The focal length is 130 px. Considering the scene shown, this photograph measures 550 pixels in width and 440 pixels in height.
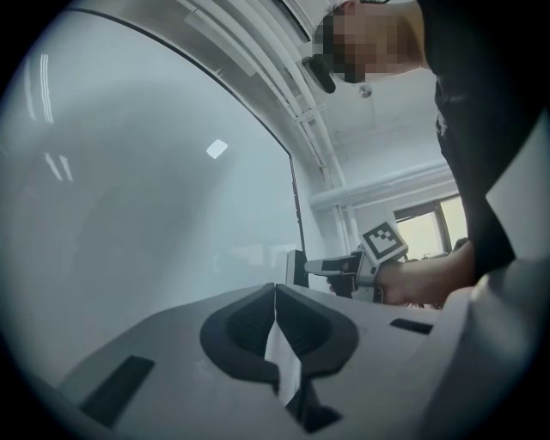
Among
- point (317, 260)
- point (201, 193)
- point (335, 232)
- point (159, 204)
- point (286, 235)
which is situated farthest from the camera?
point (335, 232)

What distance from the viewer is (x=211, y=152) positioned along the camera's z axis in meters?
0.205

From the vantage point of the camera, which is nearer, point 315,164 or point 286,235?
point 286,235

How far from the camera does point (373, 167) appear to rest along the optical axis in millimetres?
1720

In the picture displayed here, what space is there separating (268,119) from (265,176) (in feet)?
4.945

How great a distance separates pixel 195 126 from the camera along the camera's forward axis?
0.179m

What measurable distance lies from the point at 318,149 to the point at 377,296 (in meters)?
2.050

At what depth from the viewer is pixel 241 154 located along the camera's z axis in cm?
27.4

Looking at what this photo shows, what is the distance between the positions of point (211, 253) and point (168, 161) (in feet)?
0.467

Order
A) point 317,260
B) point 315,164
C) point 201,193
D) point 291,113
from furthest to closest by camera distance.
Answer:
point 315,164 > point 291,113 > point 317,260 > point 201,193

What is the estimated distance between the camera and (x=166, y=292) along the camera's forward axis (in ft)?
0.350

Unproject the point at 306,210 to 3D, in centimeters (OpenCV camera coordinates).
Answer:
(39.1, -13.8, 162.2)

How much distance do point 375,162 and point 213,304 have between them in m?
2.561

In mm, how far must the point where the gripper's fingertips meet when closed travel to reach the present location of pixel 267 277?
159

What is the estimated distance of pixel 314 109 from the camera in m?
1.181

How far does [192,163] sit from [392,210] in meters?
2.414

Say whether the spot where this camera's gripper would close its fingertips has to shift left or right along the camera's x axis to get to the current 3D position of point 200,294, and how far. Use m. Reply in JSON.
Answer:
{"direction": "left", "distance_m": 0.104}

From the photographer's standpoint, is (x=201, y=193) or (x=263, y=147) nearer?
(x=201, y=193)

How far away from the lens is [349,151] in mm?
1980

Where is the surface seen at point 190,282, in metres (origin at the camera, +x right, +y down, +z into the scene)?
(-0.105, 0.076, 0.134)

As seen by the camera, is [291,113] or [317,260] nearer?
[317,260]

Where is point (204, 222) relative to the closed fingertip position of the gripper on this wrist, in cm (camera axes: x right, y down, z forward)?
(-11.0, -5.2, 6.1)

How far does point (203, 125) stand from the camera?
0.194 m

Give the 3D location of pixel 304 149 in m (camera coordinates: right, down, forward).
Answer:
(0.553, -1.375, 2.260)

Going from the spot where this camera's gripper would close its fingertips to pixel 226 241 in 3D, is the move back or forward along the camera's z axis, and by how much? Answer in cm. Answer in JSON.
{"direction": "forward", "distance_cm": 8.5}

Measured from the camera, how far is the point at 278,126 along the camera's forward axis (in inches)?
62.01

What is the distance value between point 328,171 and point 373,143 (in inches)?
42.13
